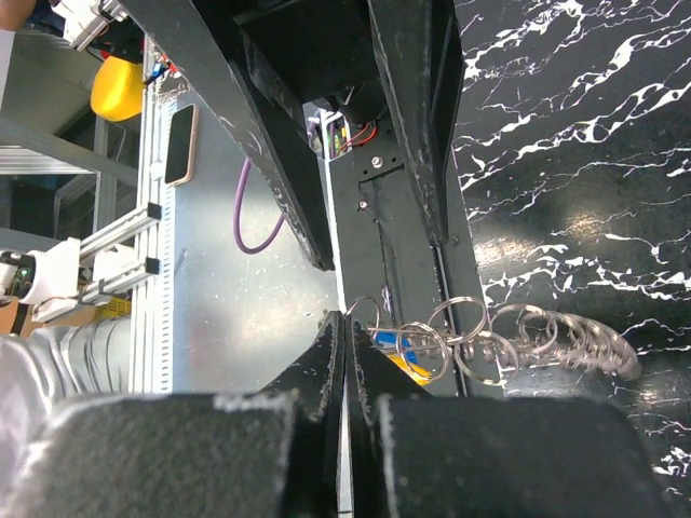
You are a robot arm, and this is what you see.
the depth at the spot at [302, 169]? 6.2 inches.
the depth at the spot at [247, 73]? 5.3 inches.
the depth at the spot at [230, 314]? 24.5 inches.
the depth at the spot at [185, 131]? 30.3 inches.
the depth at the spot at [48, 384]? 33.2 inches.
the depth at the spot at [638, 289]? 13.8 inches.
